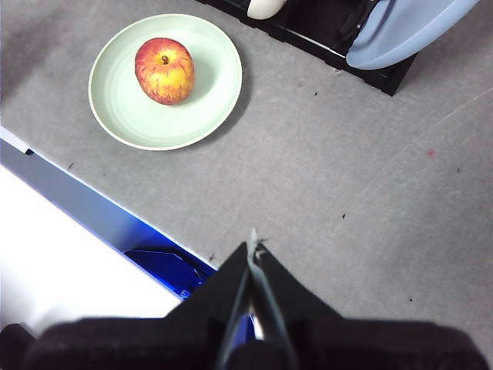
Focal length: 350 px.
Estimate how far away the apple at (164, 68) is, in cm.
40.3
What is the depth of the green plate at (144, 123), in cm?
45.1
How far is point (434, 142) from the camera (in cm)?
42.8
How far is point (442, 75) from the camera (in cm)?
45.3
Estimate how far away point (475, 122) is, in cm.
43.2
